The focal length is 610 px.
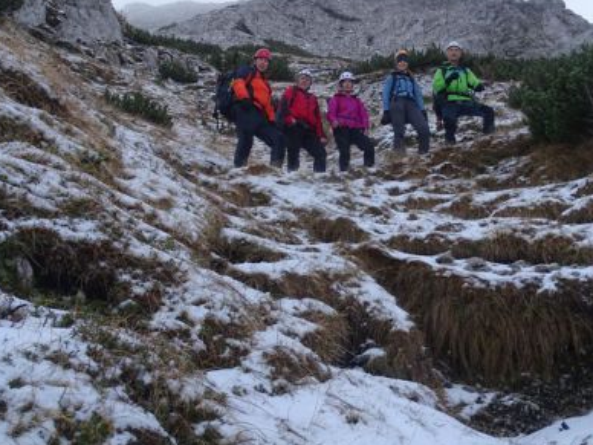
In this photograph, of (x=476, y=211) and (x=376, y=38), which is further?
(x=376, y=38)

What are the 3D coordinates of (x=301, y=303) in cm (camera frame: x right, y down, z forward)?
(5, 68, 514)

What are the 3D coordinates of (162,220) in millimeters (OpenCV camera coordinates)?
(-1192, -12, 5541)

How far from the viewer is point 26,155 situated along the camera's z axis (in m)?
5.04

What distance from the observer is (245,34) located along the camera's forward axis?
33625 mm

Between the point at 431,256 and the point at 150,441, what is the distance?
173 inches

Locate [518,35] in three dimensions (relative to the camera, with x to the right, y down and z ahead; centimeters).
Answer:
(972, -814, 2642)

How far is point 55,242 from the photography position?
4170 millimetres

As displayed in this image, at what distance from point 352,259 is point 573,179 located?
391cm

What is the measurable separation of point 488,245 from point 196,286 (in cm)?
344

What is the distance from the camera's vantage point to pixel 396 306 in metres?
5.58

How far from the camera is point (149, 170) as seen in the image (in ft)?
22.7

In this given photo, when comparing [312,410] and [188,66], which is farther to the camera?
[188,66]

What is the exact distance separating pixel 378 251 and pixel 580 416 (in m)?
2.63

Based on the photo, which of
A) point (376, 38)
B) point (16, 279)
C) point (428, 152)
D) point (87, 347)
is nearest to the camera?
point (87, 347)

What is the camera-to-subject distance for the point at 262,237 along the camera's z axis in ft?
21.2

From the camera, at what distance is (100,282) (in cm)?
416

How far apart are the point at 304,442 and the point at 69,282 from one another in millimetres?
1954

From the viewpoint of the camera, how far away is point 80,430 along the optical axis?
2.60m

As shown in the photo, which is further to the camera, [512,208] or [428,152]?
[428,152]

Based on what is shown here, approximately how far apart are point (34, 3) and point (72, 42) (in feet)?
4.33

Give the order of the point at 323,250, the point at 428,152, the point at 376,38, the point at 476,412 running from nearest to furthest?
1. the point at 476,412
2. the point at 323,250
3. the point at 428,152
4. the point at 376,38

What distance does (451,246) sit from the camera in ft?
21.9
